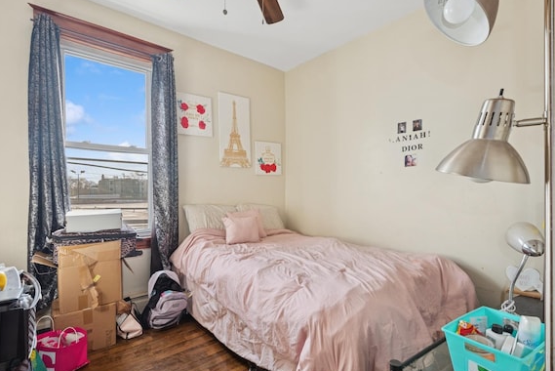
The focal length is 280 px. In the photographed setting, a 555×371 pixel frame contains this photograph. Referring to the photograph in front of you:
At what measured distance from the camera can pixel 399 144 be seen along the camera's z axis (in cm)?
260

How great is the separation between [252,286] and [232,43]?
2.62 m

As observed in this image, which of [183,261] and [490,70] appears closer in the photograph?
[490,70]

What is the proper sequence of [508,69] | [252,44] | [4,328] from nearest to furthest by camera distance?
1. [4,328]
2. [508,69]
3. [252,44]

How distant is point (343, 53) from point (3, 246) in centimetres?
348

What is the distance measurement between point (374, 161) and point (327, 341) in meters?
1.96

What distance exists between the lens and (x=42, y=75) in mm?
2109

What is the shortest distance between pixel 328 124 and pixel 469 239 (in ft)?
5.87

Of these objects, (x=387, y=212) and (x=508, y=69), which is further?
(x=387, y=212)

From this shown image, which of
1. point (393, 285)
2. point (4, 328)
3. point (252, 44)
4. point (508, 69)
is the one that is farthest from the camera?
point (252, 44)

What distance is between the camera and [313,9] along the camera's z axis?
2497 mm

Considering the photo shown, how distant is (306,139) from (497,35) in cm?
199

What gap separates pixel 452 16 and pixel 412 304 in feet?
4.36

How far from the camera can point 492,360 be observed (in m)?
0.78

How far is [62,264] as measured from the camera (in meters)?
1.96

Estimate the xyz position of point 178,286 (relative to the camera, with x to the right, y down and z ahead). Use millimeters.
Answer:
(-913, 925, 2554)

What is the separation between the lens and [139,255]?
263 centimetres

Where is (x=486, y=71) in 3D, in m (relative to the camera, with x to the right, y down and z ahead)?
(1.54, -0.84, 2.10)

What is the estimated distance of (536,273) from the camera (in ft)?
5.83

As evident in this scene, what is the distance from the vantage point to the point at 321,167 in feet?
11.0

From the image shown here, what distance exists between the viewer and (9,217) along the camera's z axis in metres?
2.04

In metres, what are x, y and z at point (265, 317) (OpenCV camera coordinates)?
(-0.06, 0.72, 1.53)

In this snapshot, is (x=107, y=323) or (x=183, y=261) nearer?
(x=107, y=323)
